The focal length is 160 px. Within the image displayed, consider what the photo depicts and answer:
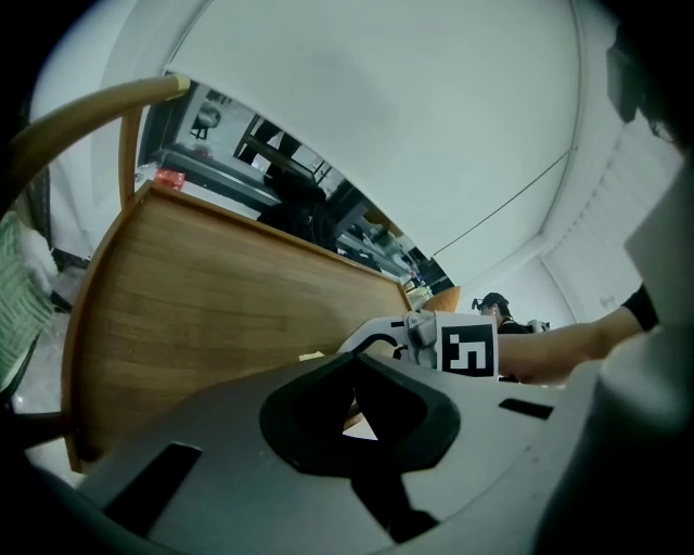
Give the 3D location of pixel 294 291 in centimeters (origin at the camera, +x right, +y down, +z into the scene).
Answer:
(-8.5, 2.3, 23.9)

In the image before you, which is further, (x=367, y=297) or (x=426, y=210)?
(x=426, y=210)

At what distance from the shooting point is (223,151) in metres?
0.662

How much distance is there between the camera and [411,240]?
1023 millimetres

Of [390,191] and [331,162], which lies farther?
[390,191]

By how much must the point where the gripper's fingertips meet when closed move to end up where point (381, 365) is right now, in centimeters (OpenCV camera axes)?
(1.0, -0.1, -2.2)

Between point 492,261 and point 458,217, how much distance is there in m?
1.761

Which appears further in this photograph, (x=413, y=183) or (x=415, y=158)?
(x=413, y=183)

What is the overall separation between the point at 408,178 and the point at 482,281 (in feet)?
8.564

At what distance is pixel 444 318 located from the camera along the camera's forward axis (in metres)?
0.157

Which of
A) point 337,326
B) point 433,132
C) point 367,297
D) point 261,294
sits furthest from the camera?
point 433,132

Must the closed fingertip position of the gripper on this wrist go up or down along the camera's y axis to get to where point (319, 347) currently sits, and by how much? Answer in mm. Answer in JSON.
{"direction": "down", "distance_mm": 49}

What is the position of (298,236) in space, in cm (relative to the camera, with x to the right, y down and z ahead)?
(-21.0, -15.8, 63.8)

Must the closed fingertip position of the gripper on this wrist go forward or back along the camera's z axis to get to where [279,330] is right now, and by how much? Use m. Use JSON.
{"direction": "forward", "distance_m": 0.081}

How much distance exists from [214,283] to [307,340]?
138 mm

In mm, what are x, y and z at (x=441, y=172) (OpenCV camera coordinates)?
(429, -486, 642)

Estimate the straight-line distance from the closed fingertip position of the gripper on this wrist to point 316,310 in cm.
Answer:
15.5

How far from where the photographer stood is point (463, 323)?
145 mm

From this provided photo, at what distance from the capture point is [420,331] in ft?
0.544

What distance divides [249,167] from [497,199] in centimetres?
165.6

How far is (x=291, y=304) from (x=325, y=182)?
4.399 ft

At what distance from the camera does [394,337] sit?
0.194 m

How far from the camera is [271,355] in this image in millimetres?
168

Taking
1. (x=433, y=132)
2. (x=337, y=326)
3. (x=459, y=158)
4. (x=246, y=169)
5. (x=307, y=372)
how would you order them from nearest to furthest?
(x=307, y=372), (x=337, y=326), (x=433, y=132), (x=459, y=158), (x=246, y=169)

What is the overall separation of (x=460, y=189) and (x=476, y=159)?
0.183 meters

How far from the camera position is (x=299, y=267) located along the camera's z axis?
27.0cm

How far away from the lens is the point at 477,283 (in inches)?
92.30
